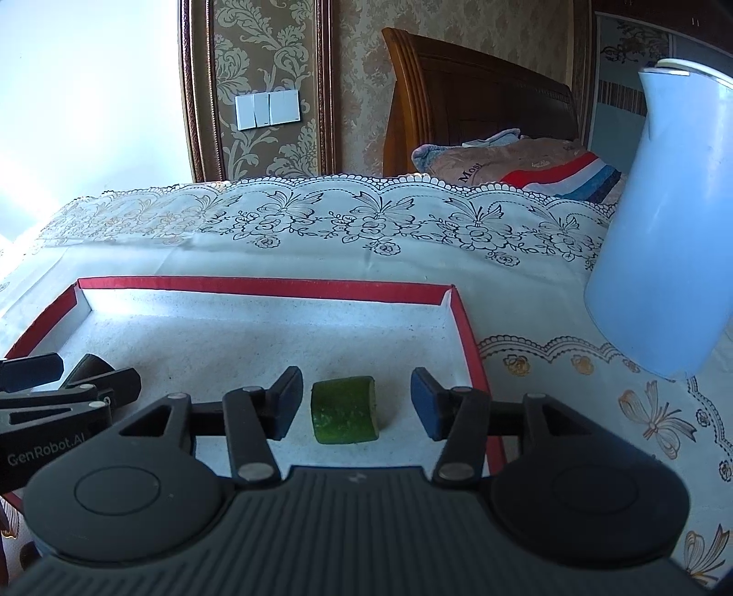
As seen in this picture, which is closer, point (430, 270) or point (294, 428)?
point (294, 428)

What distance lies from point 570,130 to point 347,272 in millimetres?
2337

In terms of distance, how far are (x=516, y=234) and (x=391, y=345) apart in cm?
24.4

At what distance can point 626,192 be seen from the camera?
20.5 cm

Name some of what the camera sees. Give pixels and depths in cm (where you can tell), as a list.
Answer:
- green cucumber-like chunk (344, 410): 14.7 cm
- tall pale blue jug (665, 229)
- striped pillow (549, 172): 102.7 cm
- wooden headboard (472, 102): 111.0 cm

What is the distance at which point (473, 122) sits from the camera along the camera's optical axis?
1135mm

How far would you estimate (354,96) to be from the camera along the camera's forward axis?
37.20 inches

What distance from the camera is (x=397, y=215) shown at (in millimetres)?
400

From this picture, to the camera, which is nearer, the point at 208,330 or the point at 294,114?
the point at 208,330

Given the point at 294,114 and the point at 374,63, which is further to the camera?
the point at 374,63

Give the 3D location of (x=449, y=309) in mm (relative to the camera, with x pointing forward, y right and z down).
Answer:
(214, 60, 12)

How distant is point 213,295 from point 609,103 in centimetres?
361.0

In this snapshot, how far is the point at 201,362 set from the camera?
0.670ft

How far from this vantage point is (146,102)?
0.599m

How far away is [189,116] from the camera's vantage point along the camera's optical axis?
2.105ft

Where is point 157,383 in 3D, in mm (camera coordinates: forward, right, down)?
(189, -128, 60)

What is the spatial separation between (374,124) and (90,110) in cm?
86.3

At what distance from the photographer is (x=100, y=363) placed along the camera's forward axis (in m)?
0.162
